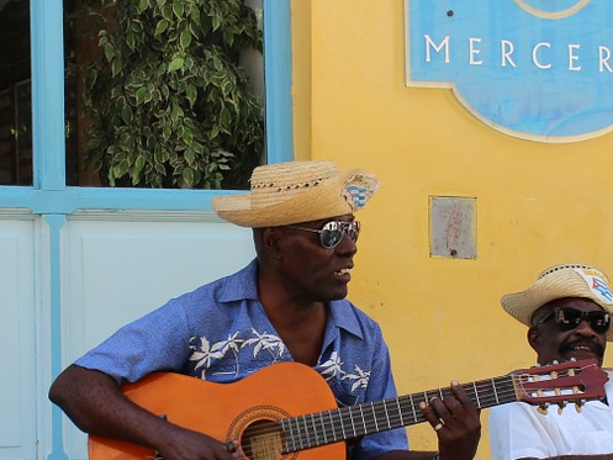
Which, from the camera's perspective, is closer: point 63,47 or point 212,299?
point 212,299

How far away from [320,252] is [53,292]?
6.41ft

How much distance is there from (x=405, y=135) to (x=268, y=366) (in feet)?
7.85

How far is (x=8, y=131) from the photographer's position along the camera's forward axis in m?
5.76

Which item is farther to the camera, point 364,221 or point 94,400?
point 364,221

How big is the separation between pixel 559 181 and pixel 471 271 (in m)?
0.54

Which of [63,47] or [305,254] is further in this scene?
[63,47]

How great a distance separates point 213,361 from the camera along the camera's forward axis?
392cm

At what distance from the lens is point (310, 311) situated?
4.09 metres

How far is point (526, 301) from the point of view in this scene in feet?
14.5

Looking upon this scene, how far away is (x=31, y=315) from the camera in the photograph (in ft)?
18.4

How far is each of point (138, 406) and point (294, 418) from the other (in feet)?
1.24

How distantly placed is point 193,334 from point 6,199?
191 centimetres

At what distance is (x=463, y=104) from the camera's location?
620 centimetres

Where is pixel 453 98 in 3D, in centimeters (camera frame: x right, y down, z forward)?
(57, -51, 619)

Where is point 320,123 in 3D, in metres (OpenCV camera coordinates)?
(0.05, -0.40, 5.98)

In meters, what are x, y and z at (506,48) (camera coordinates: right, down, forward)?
(0.79, -0.72, 6.30)

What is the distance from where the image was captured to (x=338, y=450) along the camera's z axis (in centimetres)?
377

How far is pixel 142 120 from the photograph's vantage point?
605 cm

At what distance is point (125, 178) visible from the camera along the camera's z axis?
19.5 feet

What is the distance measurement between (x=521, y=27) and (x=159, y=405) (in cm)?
306
